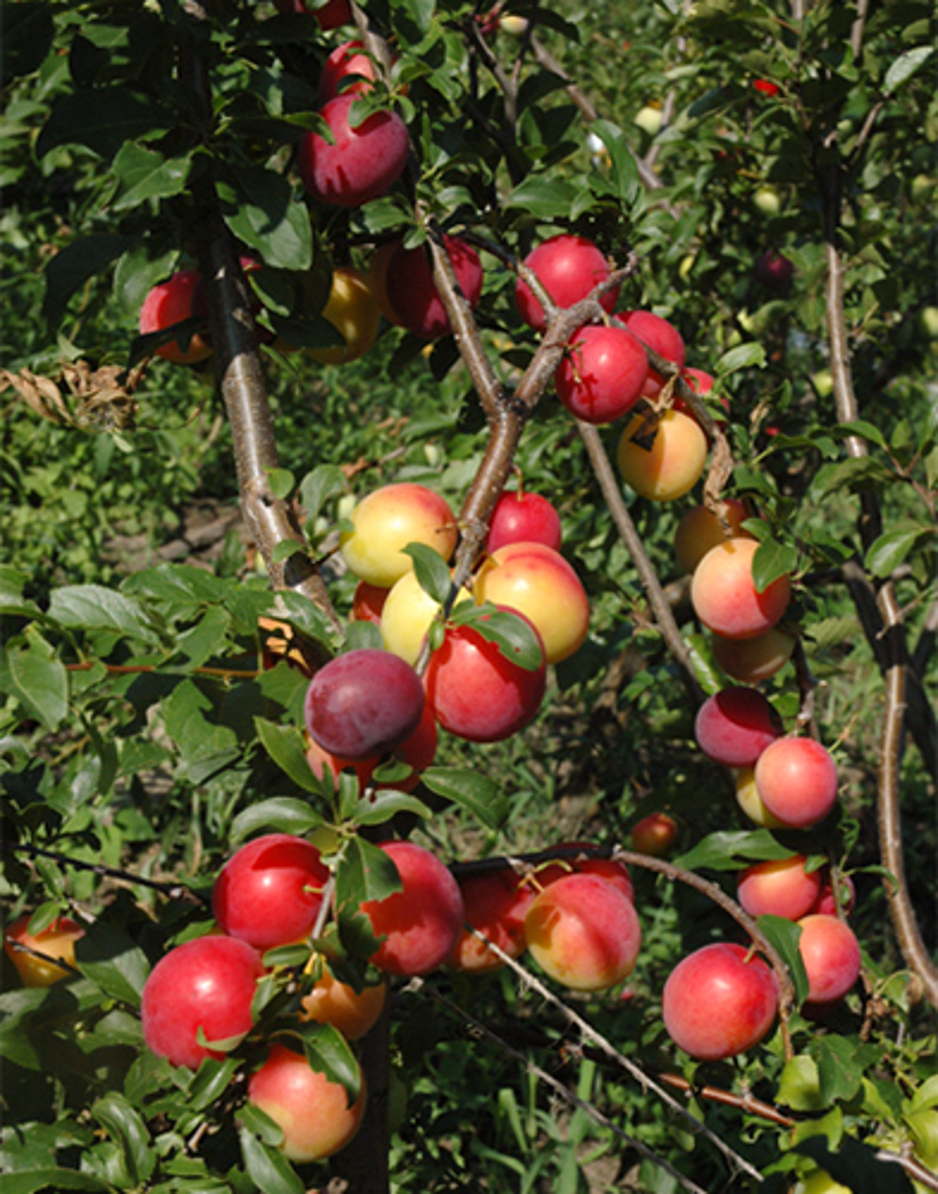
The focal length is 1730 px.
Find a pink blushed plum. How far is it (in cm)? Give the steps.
Location: (416, 913)
Opposite edges: (411, 975), (421, 846)
Apparent size = √((421 - 411)² + (975 - 846)²) = 129 px
Physical size ≈ 3.7 cm
Depth = focal length · physical size / apparent size = 1730 · 3.7 / 129 = 49.6 cm
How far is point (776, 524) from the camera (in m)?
0.615
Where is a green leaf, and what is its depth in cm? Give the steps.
Location: (101, 120)
Opposite edges: (39, 134), (168, 113)
Apparent size = √((168 - 39)² + (134 - 113)²) = 131 px
Physical size ≈ 4.0 cm
Depth = focal length · physical size / apparent size = 1730 · 4.0 / 131 = 52.8 cm
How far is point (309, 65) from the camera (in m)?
0.616
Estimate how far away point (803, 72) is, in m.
0.785
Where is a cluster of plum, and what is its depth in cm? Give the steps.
Location: (409, 944)
Opposite edges: (146, 1020), (628, 887)
Apparent size = √((628 - 146)² + (1020 - 887)²) = 500 px
Physical size ≈ 14.3 cm
Depth = focal length · physical size / apparent size = 1730 · 14.3 / 500 = 49.5 cm
